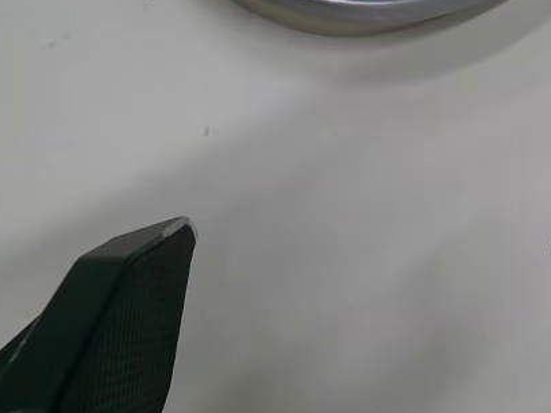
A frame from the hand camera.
Is the point at (x=265, y=367) or is the point at (x=527, y=72) the farther one from the camera? Answer in a sentence. Of the pair the point at (x=265, y=367) and the point at (x=527, y=72), the one farther out is the point at (x=527, y=72).
I'd like the distance from the camera to the point at (x=273, y=165). Answer in a sentence. In this image, the depth of the point at (x=273, y=165) is roughly 5.8 inches.
Quick one: depth of the point at (x=29, y=49)? Answer in a sentence. Measured from the camera, the point at (x=29, y=49) is 6.0 inches away.
Compute the depth of the point at (x=336, y=135) in camera coordinates. Answer in a sentence. The distance between the lens and the point at (x=336, y=135) is 6.0 inches.
Please tell me the depth of the point at (x=358, y=99) as seen from the camera. Answer in a sentence. The range from the camera to the point at (x=358, y=99) is 6.1 inches.
What's the depth of the point at (x=363, y=181) in this frame? Answer in a sentence. The z-distance from the camera to the point at (x=363, y=181) is 5.9 inches.
How far does the point at (x=336, y=135) sit from the point at (x=29, y=49)? Answer in a sentence. As the crow flies, the point at (x=29, y=49) to the point at (x=336, y=135) is 3.5 inches.
